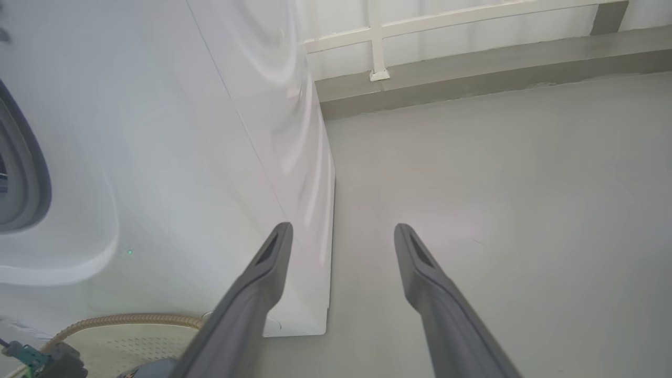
[request] how far the white railing near (x=474, y=17) from the surface at (x=191, y=360)
Answer in cm.
[reply] roughly 120.3 cm
[request] Estimate depth: the white railing near (x=474, y=17). Answer in cm.
[reply] roughly 88.0 cm
[request] Tell me how far into the scene the surface at (x=429, y=122) sits, measured from the camera. Answer in cm.
[reply] roughly 84.8 cm
[request] what depth is the surface at (x=432, y=278) at
Answer in cm.
[reply] roughly 8.0 cm
